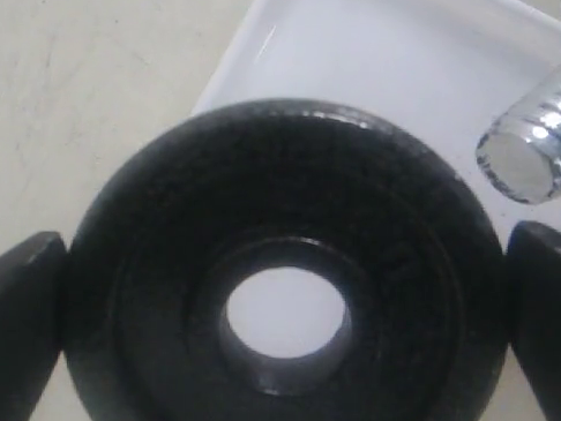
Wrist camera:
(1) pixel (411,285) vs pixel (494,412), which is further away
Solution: pixel (494,412)
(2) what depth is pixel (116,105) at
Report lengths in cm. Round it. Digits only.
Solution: 33
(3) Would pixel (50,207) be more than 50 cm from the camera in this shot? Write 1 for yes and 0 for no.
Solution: 0
